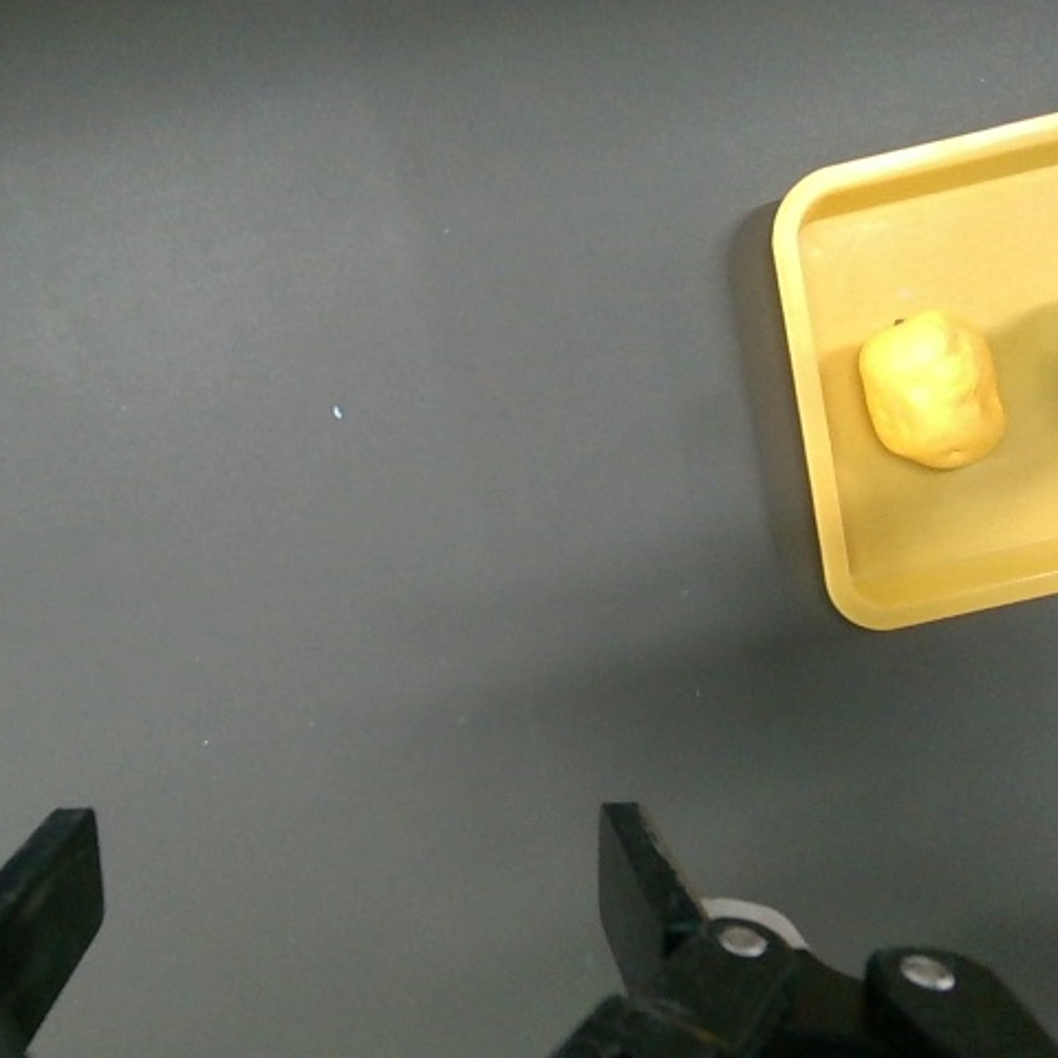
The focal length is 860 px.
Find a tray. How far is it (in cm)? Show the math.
Location: (979, 225)
Opposite edges: (933, 143), (1004, 603)
Apparent size = √((1004 - 933)² + (603 - 143)²) = 465 px
True size ≈ 26.5 cm
Depth = focal length × true size / apparent size = 860 × 26.5 / 465 = 49.0 cm
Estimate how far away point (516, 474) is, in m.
0.51
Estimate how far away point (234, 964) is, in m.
0.56
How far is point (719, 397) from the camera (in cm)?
50.6
